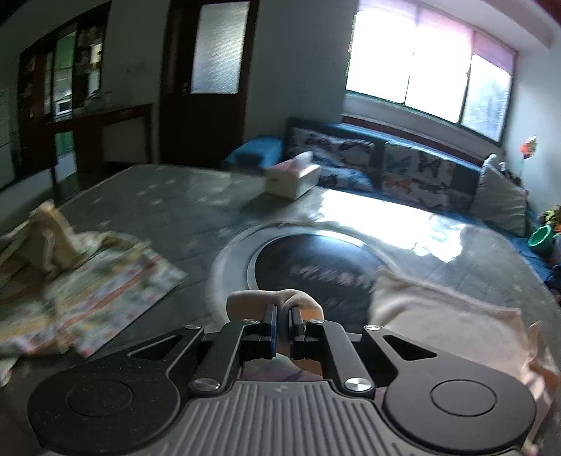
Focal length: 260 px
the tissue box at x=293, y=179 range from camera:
54cm
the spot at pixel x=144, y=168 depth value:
66cm
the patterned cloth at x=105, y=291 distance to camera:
27cm
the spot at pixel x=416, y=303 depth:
33cm
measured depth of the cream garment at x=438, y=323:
29cm
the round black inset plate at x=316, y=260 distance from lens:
40cm
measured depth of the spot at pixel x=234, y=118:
211cm
